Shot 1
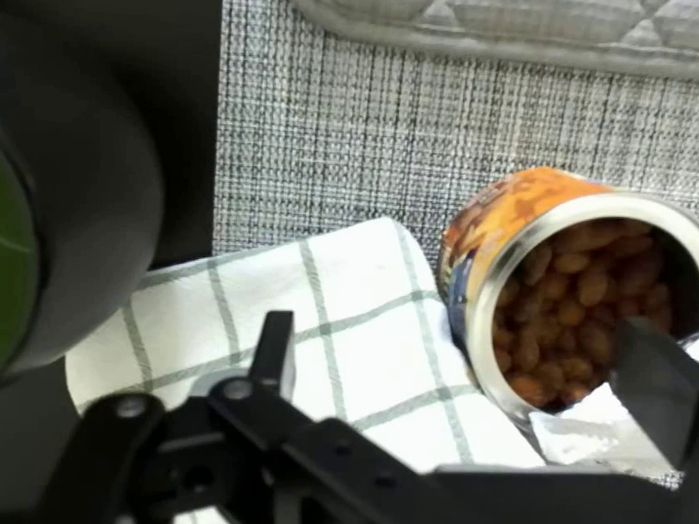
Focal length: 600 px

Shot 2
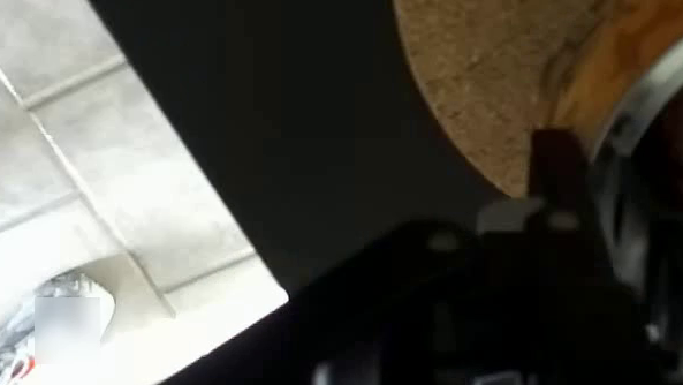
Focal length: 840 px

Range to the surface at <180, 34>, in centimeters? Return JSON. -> {"result_cm": 23.7}
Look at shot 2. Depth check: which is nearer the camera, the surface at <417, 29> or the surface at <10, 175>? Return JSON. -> {"result": "surface at <417, 29>"}
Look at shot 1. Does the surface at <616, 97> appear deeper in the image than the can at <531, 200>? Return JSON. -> {"result": true}
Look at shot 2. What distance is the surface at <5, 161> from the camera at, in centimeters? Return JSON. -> {"result_cm": 121.1}
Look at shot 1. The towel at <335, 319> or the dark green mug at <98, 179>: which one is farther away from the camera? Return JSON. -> {"result": "towel"}
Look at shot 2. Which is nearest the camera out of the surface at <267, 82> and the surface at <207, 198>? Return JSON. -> {"result": "surface at <267, 82>"}
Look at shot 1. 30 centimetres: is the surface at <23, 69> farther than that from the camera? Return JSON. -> {"result": false}
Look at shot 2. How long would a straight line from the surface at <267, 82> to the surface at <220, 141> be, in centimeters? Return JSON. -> {"result_cm": 2.4}
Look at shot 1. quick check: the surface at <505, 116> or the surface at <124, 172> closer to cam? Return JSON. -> {"result": "surface at <124, 172>"}
